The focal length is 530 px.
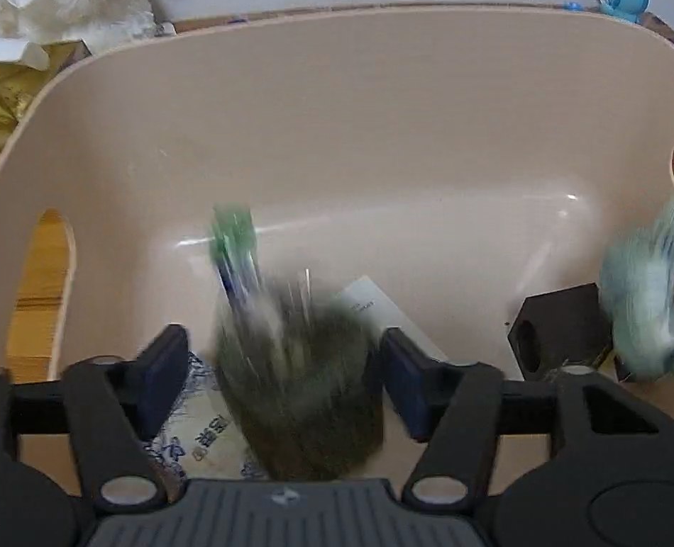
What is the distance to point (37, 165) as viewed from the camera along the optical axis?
169 millimetres

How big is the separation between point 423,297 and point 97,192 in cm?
16.1

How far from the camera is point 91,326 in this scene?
7.48 inches

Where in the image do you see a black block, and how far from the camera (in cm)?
[560, 328], 21.3 cm

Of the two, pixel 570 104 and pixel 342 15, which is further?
pixel 570 104

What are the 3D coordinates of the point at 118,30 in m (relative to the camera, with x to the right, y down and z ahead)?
(-0.162, -0.180, 0.342)

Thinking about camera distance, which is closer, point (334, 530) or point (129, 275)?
point (334, 530)

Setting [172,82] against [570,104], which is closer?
[172,82]

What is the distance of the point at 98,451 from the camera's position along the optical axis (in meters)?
0.07

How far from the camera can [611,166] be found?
0.911 ft

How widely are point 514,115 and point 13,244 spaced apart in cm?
24.1

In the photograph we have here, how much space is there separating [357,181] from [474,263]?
7.5 cm

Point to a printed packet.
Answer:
(207, 428)

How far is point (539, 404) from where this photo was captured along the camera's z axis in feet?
0.29

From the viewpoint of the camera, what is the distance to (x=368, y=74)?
0.23 meters

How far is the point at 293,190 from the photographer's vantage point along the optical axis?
0.887 ft

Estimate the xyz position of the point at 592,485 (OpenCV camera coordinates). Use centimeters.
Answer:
(3.5, 2.9, 6.1)

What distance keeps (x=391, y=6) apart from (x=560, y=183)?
29.7 centimetres

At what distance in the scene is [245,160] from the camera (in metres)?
0.25
